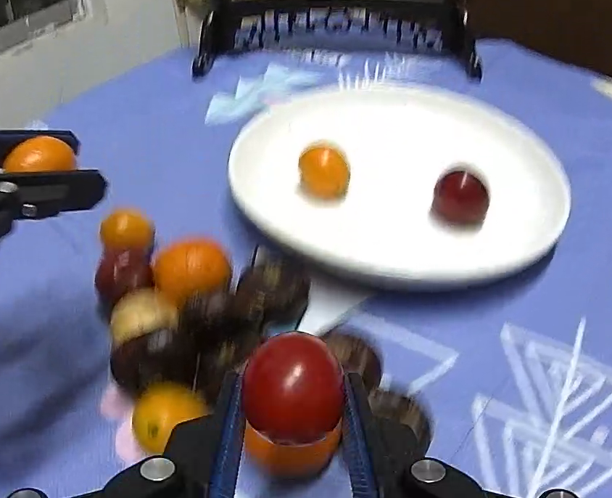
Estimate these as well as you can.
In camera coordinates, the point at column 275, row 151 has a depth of 363 millimetres.
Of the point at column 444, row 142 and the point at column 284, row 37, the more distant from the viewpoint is the point at column 284, row 37.
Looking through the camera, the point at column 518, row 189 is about 323 millimetres away.
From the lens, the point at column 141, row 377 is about 187 millimetres away.
